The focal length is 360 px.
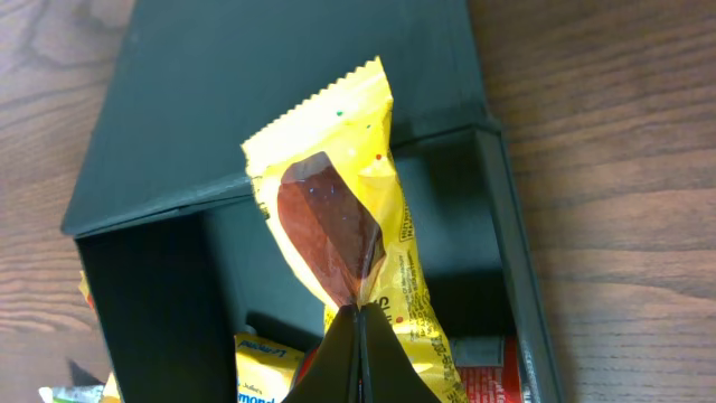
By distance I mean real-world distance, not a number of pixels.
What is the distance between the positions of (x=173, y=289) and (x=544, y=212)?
206 millimetres

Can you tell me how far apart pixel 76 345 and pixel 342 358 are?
15.54 inches

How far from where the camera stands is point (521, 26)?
0.159 meters

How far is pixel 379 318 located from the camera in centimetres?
8.2

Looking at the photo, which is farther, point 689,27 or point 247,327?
point 247,327

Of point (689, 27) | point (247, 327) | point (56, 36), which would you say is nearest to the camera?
point (689, 27)

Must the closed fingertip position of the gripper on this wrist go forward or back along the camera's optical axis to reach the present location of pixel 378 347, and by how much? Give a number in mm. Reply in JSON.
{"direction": "back", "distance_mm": 27}

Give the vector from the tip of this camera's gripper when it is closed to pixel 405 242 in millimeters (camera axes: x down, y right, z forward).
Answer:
(-23, 14, 2)

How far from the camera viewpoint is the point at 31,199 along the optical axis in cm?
34.1

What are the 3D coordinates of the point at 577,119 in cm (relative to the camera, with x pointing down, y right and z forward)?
(-3.5, 9.6, 15.5)

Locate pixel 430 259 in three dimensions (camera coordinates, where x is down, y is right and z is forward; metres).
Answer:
(0.030, 0.039, 0.186)

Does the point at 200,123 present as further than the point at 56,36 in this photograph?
No

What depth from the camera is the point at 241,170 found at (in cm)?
12.5

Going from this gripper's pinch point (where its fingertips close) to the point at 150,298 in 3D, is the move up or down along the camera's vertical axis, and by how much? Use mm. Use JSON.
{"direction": "down", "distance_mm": 20}

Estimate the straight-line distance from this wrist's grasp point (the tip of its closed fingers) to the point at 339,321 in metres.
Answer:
0.017

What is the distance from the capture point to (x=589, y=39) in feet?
0.491

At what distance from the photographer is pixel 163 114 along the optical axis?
0.165 m

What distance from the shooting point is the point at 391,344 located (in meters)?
0.070

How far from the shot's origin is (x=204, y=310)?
0.755 feet

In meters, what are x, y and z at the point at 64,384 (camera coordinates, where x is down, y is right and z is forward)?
(0.184, -0.289, 0.357)

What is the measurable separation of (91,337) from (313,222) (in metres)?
0.351

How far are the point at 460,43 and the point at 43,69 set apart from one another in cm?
36.7

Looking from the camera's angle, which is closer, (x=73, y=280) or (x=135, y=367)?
(x=135, y=367)

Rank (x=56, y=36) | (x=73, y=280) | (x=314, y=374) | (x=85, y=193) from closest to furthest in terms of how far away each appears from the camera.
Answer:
1. (x=314, y=374)
2. (x=85, y=193)
3. (x=56, y=36)
4. (x=73, y=280)

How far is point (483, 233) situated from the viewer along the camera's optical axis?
0.174m

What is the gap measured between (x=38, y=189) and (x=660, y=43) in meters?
0.458

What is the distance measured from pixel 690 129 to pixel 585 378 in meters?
0.116
